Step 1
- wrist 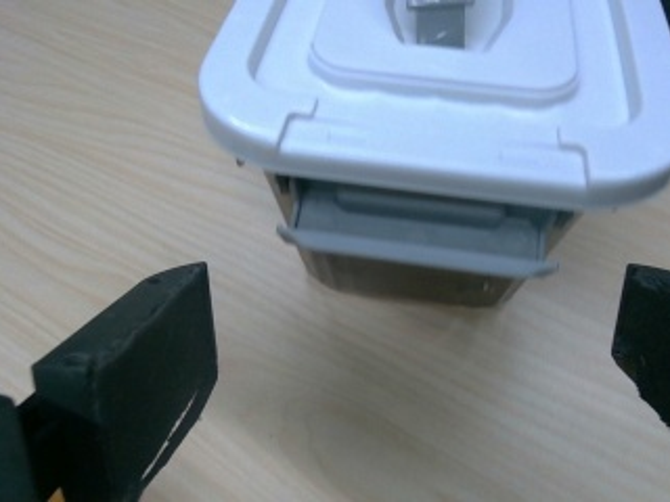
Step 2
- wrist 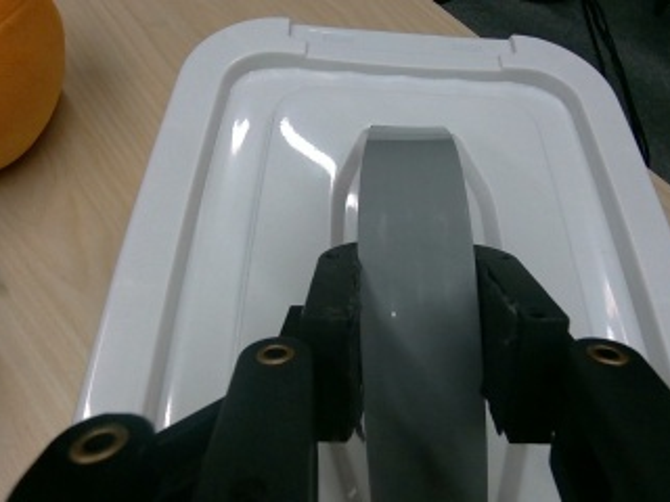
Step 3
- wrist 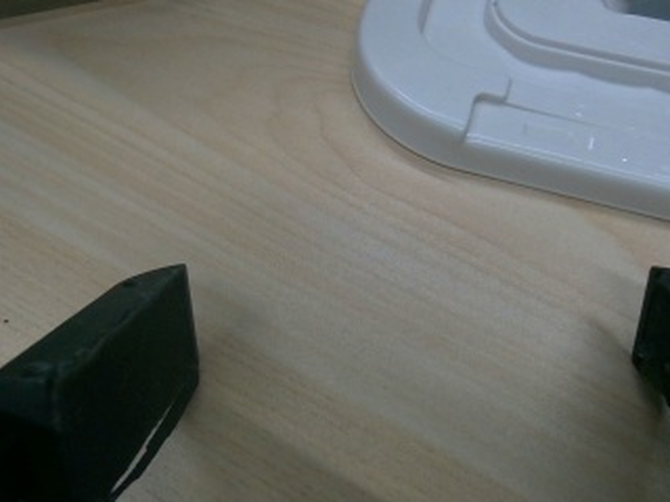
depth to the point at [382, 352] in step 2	8.3 centimetres
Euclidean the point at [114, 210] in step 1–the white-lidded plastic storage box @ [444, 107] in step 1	23.8 centimetres
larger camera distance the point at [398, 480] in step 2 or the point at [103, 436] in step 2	the point at [398, 480] in step 2
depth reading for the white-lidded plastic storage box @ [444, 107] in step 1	15.2 centimetres
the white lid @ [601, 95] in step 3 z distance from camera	11.8 centimetres
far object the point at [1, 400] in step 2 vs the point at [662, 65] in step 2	the point at [662, 65] in step 2
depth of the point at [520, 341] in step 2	7.0 centimetres
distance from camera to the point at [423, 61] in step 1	15.7 centimetres
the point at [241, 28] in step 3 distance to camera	15.0 centimetres
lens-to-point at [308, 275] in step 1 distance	26.9 centimetres
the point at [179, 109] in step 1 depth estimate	35.8 centimetres
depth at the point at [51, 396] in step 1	6.1 centimetres
